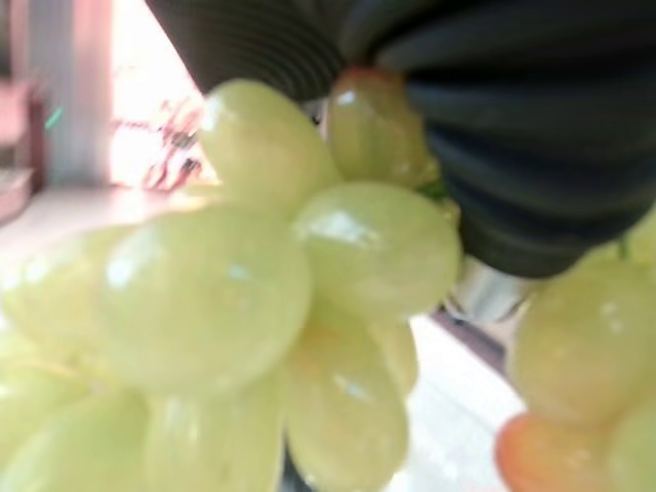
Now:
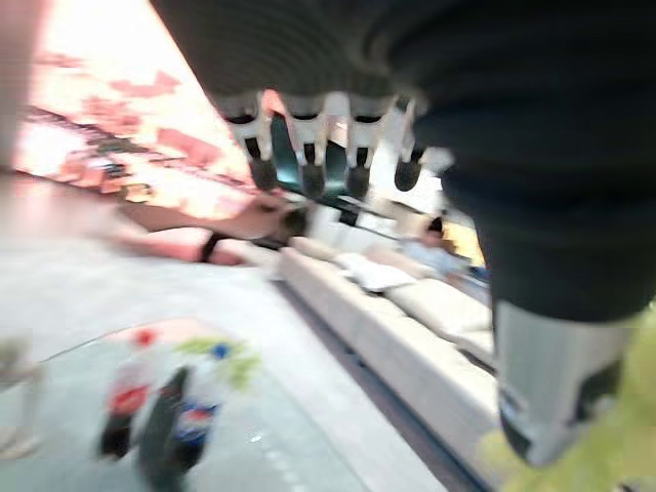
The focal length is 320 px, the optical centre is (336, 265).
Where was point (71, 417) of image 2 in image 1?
hidden
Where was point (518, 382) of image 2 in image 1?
moved
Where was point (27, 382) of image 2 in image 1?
hidden
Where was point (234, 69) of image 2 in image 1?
on the gripper
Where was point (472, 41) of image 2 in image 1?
on the gripper
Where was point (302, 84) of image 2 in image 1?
on the gripper
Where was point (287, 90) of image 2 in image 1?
on the gripper
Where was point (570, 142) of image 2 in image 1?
on the gripper
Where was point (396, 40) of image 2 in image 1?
on the gripper
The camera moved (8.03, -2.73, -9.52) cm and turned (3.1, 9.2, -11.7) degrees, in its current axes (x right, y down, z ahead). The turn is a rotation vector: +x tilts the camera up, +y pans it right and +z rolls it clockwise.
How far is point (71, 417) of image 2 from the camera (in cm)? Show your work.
In image 1: hidden, so can't triangulate
Depth ≈ 54.3 cm
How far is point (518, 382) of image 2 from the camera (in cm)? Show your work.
In image 1: it moved, so can't triangulate
Depth ≈ 6.3 cm
